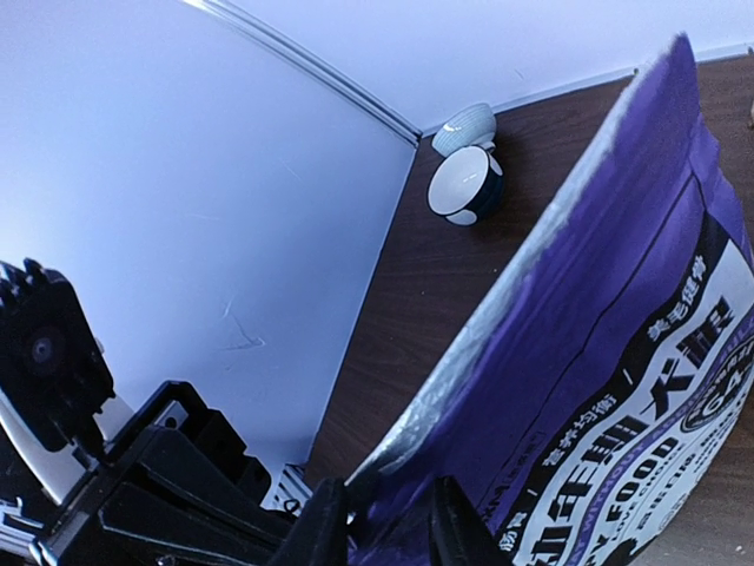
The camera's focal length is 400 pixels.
How much further along its pointing direction must the tool tip go to reach the level of the bag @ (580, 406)? Use a full sentence.
To be level with the bag, the gripper must still advance 0.8 in.
How far should you strafe to line up with the bag? Use a full sentence.
To line the gripper up with the bag, it needs to move 2.3 in right.
vertical gripper-frame offset to the bag? Use a full sentence.
In the wrist view, the vertical jog that puts the tool tip in line with the bag is 0.3 in up.
